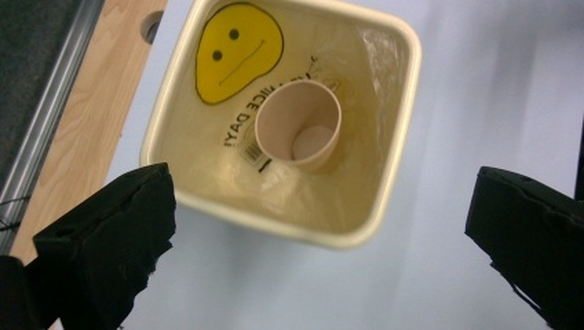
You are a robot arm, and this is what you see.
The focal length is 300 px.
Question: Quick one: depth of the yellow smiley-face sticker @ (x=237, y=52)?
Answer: 23.5 cm

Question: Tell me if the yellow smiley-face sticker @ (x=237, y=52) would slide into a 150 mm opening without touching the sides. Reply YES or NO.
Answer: YES

